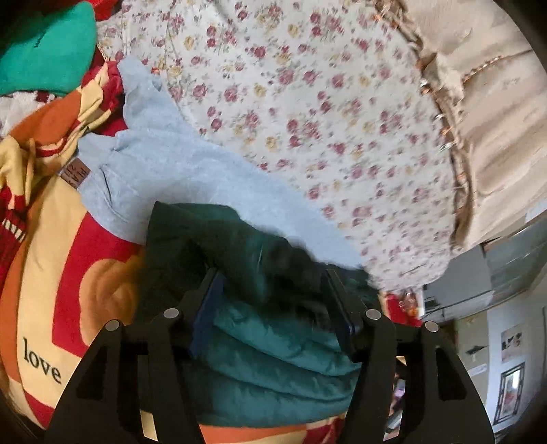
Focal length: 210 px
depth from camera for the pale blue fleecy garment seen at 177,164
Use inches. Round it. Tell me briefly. Maybe 11 in.
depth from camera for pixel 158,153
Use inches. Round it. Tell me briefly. Close to 10 in.
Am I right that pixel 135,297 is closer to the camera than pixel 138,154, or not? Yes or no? yes
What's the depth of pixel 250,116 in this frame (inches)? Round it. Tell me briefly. Roughly 14 in.
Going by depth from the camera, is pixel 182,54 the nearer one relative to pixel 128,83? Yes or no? no
